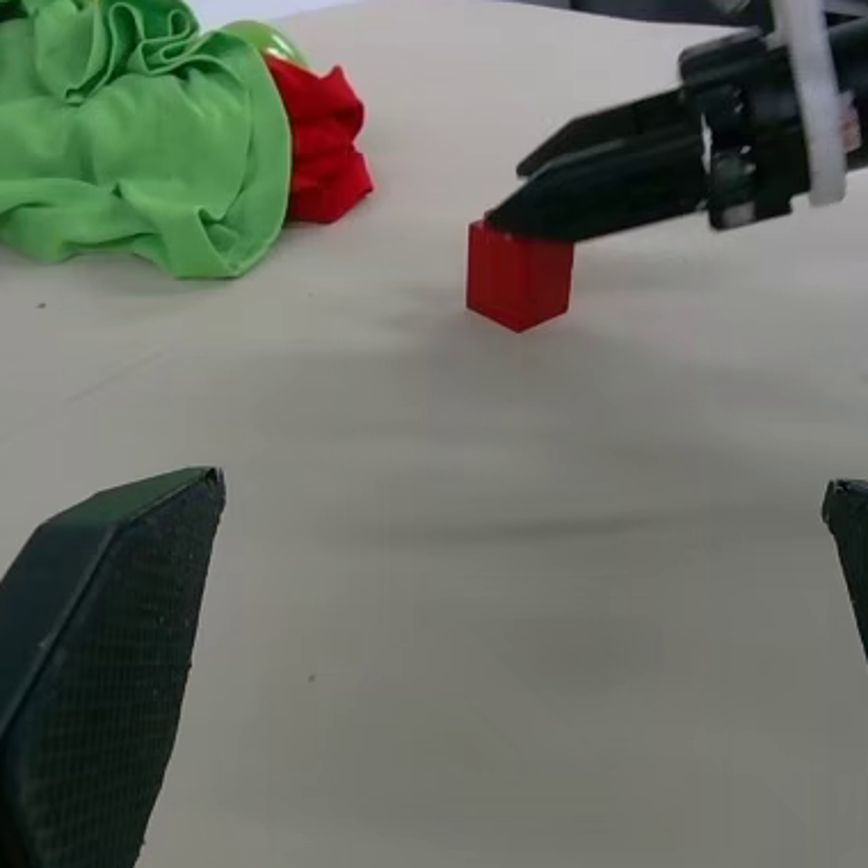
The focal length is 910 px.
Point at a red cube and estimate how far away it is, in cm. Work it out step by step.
Location: (521, 275)
Edge pixels: (466, 275), (569, 280)
Apparent span = sqrt((569 - 466)^2 + (280 - 275)^2) = 103 px
Actual span: about 4.2 cm
Distance = focal length * actual span / apparent span = 910 * 4.2 / 103 = 37.1 cm
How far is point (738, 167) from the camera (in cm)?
29.3
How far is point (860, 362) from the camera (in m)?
0.337
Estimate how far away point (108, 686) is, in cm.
7.0
